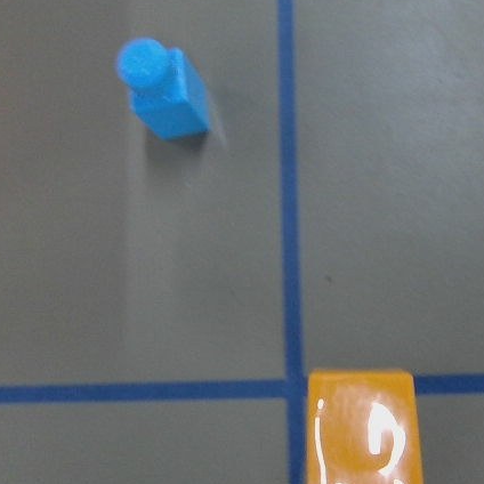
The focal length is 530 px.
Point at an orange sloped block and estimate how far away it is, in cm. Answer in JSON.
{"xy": [362, 435], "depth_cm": 14.7}
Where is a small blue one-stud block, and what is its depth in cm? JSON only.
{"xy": [167, 93], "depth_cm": 27.7}
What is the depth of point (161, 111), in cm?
28.6
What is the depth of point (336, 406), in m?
0.151
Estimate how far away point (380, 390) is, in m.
0.152
